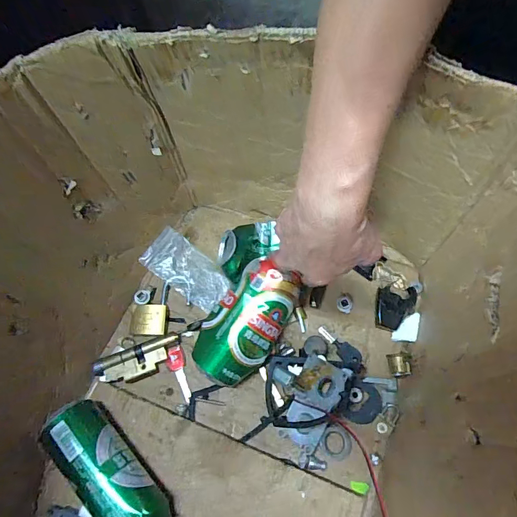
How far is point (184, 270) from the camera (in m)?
0.53
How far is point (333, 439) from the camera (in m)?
0.45
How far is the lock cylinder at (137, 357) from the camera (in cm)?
51.1
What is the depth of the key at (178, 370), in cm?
51.0
